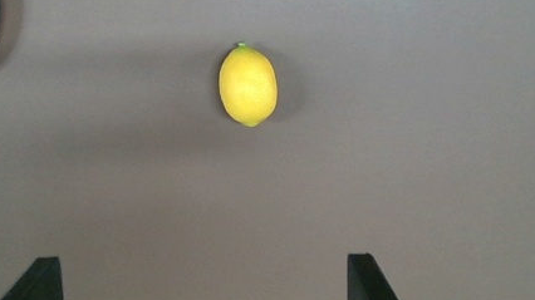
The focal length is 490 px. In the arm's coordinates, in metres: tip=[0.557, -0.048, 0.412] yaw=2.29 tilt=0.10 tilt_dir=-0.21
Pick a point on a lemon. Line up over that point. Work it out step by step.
Lemon: pixel (248, 79)
Going straight down, the gripper lands at: (250, 83)
Offset right in the picture ≈ -0.002 m
Offset up in the picture ≈ 0.003 m
Picture right, in the arm's axes = (cos(yaw), sin(yaw)) = (cos(2.29), sin(2.29)) = (-0.659, 0.752)
Picture up, in the arm's axes = (-sin(yaw), cos(yaw)) = (-0.752, -0.659)
Move = offset right × picture right + offset up × picture up = -0.002 × (-0.659, 0.752) + 0.003 × (-0.752, -0.659) = (-0.001, -0.003) m
Target = tip + move = (0.557, -0.048) + (-0.001, -0.003) = (0.556, -0.051) m
Distance to move = √((-0.001)² + (-0.003)²) = 0.003 m
Lined up to begin with (within 0.02 m)? 0.003 < 0.02, so yes
